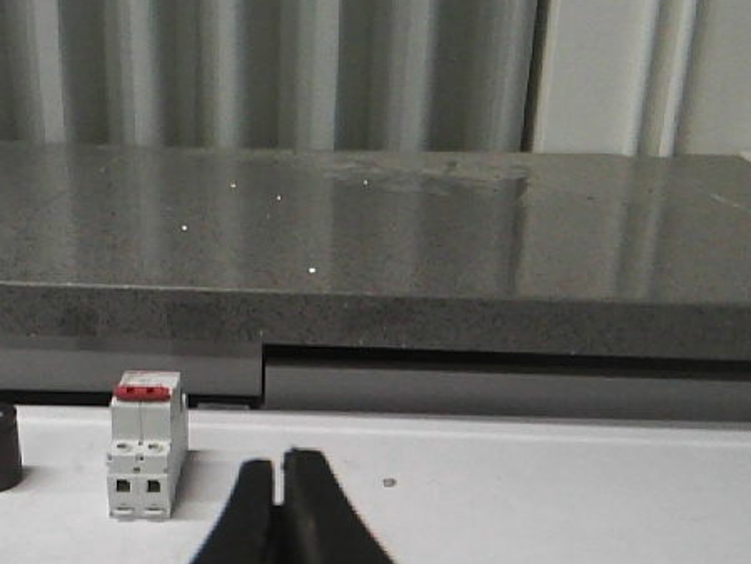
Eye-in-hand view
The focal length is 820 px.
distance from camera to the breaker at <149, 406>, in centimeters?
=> Roughly 46.6 cm.
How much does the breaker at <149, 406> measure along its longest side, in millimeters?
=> About 85 mm.
